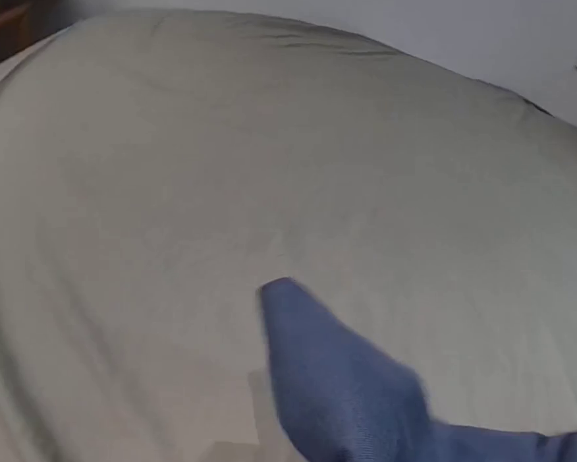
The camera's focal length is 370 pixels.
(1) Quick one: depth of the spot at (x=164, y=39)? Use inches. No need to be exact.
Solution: approx. 39 inches
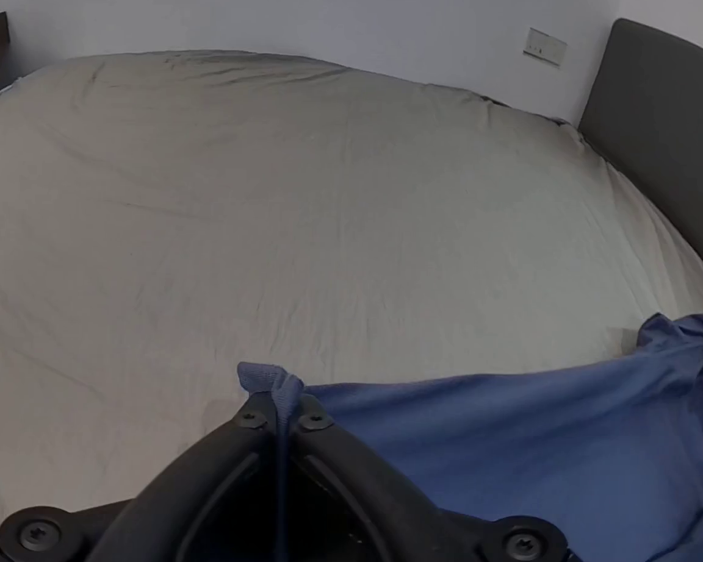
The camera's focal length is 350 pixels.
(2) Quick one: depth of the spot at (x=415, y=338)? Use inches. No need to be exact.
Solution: approx. 12 inches
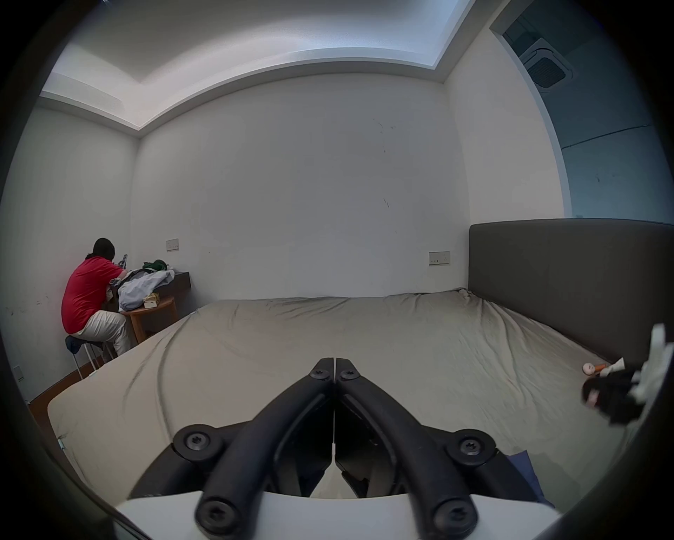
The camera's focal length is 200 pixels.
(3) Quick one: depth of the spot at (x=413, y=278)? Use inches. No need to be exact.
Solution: approx. 54 inches
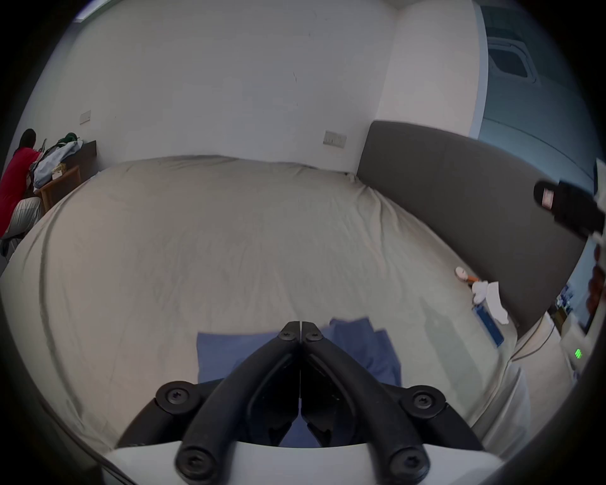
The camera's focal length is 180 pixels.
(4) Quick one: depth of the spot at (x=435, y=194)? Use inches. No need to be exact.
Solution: approx. 27 inches
